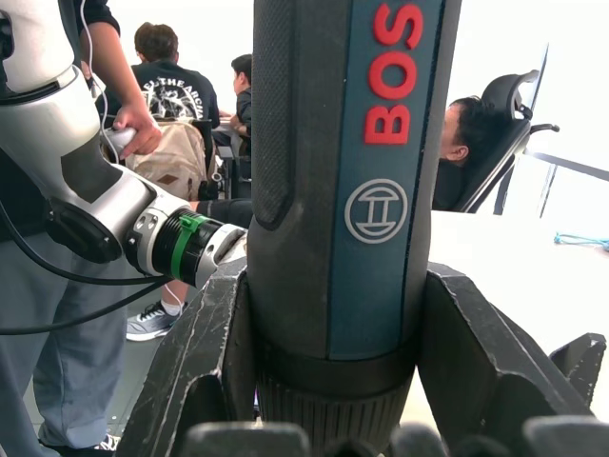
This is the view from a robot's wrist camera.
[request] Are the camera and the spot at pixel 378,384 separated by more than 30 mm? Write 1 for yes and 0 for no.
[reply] 1
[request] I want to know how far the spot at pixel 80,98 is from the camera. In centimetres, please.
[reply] Estimated at 24.9 cm.
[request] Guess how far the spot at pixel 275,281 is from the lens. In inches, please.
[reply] That's 2.8 in.
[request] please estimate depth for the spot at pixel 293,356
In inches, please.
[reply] Close to 2.9 in.
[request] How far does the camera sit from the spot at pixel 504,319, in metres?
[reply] It's about 0.065 m away.
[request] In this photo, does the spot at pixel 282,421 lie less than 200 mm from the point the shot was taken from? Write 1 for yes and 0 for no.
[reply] 1
